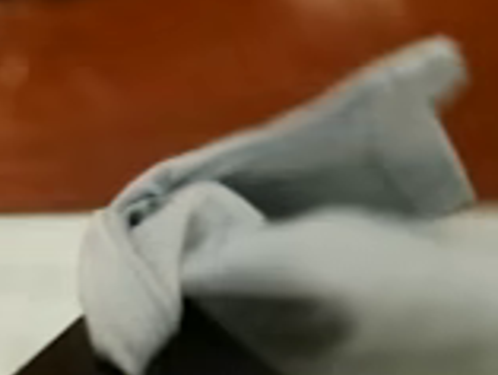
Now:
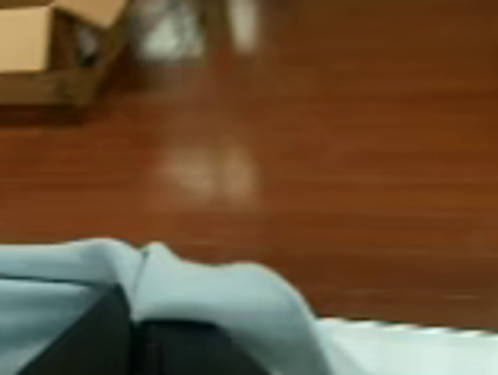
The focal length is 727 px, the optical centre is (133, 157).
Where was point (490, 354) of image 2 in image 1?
out of view
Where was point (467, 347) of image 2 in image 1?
out of view
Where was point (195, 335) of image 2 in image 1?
on the gripper
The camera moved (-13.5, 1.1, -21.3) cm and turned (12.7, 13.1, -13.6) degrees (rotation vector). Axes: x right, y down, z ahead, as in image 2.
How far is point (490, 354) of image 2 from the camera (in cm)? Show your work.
Match in image 1: out of view, so can't triangulate
Depth: about 69.3 cm
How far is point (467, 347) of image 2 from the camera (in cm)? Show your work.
Match in image 1: out of view, so can't triangulate
Depth: about 70.3 cm
